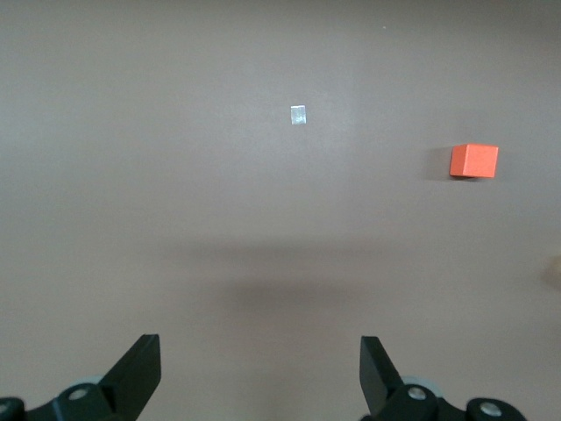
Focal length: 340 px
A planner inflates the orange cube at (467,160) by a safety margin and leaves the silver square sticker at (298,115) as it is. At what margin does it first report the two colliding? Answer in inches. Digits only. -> 9.6
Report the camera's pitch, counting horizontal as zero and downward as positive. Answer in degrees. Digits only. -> 83
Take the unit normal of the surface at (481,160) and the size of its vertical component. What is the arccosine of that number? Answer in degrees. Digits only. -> 2
